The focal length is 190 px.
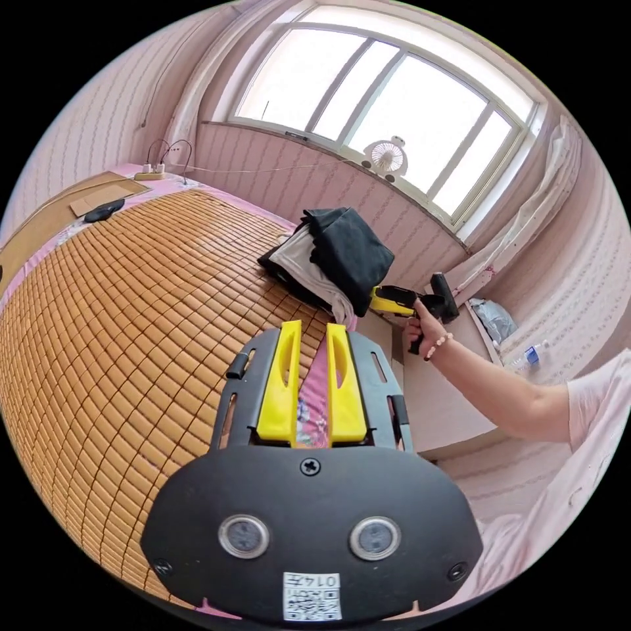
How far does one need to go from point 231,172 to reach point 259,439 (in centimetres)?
177.2

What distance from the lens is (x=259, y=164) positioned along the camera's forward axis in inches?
41.51

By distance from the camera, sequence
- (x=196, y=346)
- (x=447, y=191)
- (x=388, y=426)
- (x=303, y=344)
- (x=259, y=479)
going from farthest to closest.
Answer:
(x=447, y=191) > (x=303, y=344) > (x=196, y=346) > (x=388, y=426) > (x=259, y=479)

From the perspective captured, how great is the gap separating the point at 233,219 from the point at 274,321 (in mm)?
505

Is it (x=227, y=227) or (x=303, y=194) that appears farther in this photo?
(x=303, y=194)

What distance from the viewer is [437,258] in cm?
118.3

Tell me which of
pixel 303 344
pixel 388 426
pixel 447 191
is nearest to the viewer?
pixel 388 426

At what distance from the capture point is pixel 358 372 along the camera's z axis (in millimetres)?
85

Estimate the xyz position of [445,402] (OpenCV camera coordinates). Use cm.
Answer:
(71.7, 44.7, 82.7)

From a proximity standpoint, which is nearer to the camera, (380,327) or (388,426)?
(388,426)

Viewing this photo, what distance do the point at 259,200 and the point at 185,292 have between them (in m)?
1.305

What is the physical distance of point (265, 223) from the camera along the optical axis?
0.678 meters

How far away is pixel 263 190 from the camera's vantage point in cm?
119.2

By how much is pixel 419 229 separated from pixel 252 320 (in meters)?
1.299

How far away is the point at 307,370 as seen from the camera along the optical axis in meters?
0.350

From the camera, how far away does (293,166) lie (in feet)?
3.404

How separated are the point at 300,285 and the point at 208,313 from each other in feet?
0.704

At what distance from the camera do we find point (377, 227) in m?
1.185

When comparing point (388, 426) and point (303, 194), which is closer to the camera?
point (388, 426)

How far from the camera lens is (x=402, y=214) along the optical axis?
107.0cm

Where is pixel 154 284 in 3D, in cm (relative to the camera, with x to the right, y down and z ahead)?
(-35.2, -8.1, 30.4)

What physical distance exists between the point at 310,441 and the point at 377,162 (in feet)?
4.830

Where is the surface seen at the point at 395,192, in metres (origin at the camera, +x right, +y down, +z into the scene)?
(0.520, -0.864, 0.989)
